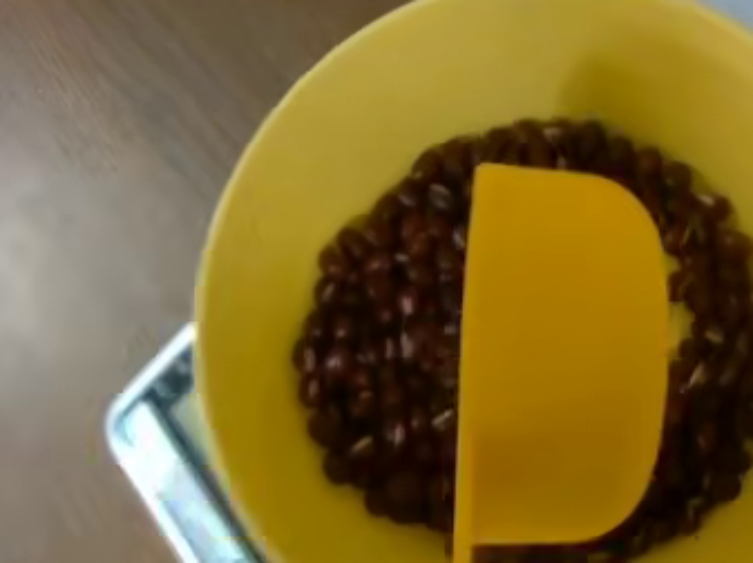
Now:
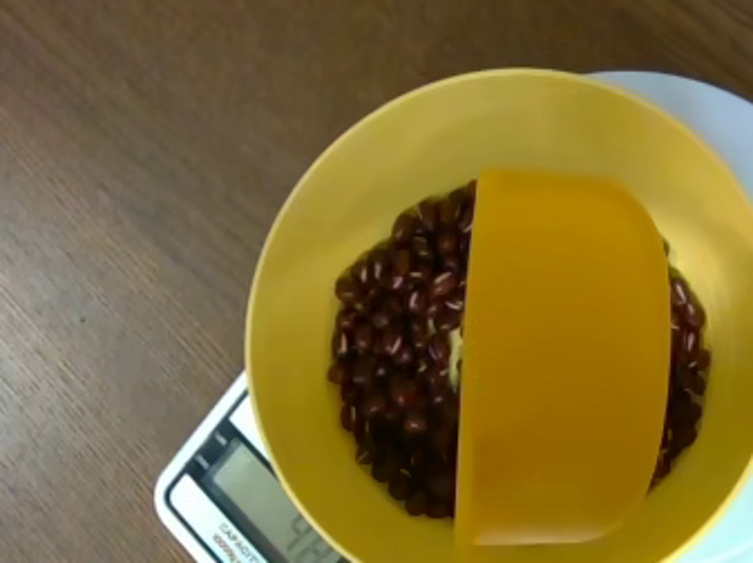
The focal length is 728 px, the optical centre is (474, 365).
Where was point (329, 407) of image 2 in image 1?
[280, 345]
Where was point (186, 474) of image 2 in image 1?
[143, 400]
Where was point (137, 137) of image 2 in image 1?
[147, 20]
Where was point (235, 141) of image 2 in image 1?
[251, 36]
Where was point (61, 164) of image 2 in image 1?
[65, 42]
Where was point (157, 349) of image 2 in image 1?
[137, 259]
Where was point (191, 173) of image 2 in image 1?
[198, 66]
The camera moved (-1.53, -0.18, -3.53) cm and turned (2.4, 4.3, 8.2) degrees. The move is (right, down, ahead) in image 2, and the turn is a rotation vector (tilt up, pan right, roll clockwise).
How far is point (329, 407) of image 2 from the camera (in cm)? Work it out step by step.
Same point in image 1: (280, 345)
Lens distortion: small
Without the rotation = (280, 345) rotated by (-2.4, -4.3, -8.2) degrees = (222, 408)
Parallax in x = 222 - 329 = -107 px
Pixels from centre = 222 - 474 = -252 px
Depth = (focal length · move right - pixels from centre · move ahead) / parallax = (728 · (-1.53) - (-252) · (-3.53)) / (-107) = (-1113.84 - 889.56) / (-107) = -2003.4 / (-107) = 18.7 cm
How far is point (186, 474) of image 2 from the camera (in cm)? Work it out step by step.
Same point in image 1: (143, 400)
Lens distortion: small
Without the rotation = (143, 400) rotated by (-2.4, -4.3, -8.2) degrees = (84, 485)
Parallax in x = 84 - 186 = -102 px
Pixels from centre = 84 - 474 = -390 px
Depth = (focal length · move right - pixels from centre · move ahead) / parallax = (728 · (-1.53) - (-390) · (-3.53)) / (-102) = (-1113.84 - 1376.7) / (-102) = -2490.54 / (-102) = 24.4 cm
